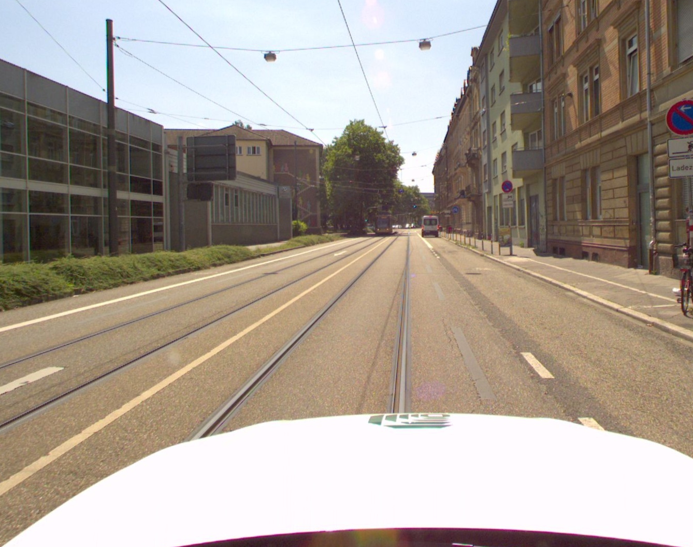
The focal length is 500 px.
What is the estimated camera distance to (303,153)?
7778cm

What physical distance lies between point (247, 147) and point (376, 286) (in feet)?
209

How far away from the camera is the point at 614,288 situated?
1054 cm

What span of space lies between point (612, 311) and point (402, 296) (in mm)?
4271

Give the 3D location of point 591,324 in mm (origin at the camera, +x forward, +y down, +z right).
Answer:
(7381, 762, 3756)

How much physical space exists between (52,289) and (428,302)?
8860 mm

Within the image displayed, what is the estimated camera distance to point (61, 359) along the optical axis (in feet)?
21.1

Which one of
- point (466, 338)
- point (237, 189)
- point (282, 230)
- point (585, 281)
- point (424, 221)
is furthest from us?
point (424, 221)

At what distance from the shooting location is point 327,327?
779 centimetres

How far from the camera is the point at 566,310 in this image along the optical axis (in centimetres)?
846

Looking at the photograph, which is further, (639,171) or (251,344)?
(639,171)

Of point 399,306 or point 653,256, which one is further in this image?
point 653,256

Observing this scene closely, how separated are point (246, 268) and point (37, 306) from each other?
911cm

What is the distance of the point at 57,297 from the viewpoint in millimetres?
12534

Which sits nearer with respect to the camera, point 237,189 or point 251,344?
point 251,344

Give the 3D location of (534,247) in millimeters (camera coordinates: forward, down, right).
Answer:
(26332, -1404, 10313)

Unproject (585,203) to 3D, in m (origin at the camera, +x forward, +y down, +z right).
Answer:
(17.96, -2.59, 9.09)

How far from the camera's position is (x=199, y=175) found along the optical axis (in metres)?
30.1

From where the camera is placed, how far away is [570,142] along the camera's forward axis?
1893cm

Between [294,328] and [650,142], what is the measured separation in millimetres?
10743

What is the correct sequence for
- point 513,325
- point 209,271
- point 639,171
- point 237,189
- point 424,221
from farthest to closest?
point 424,221
point 237,189
point 209,271
point 639,171
point 513,325

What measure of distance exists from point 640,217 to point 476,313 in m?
8.72

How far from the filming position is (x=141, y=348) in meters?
6.91
